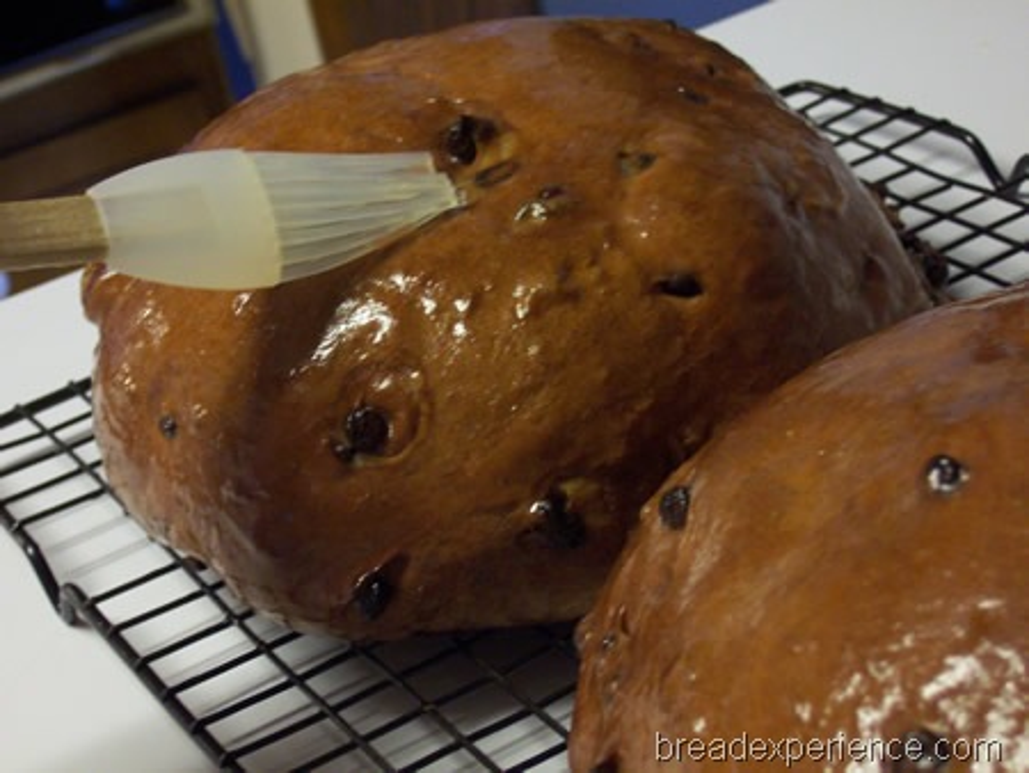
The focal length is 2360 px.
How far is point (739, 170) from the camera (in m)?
0.585
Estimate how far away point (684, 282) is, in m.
0.568
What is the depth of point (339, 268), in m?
0.574
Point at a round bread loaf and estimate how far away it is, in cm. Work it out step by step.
Position in the image: (490, 328)
Edge pixels: (147, 520), (826, 142)
Apparent span = sqrt((826 - 147)**2 + (520 - 142)**2) = 777 px
Real span ~ 18.9 cm
Depth = focal length * real span / apparent span = 2360 * 18.9 / 777 = 57.4 cm
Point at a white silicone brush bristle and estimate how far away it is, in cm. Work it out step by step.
Position in the image: (264, 216)
Edge pixels: (108, 229), (456, 193)
Apparent span = sqrt((456 - 108)**2 + (229 - 193)**2) = 350 px
Real span ~ 8.0 cm
Depth = focal length * real span / apparent span = 2360 * 8.0 / 350 = 53.9 cm
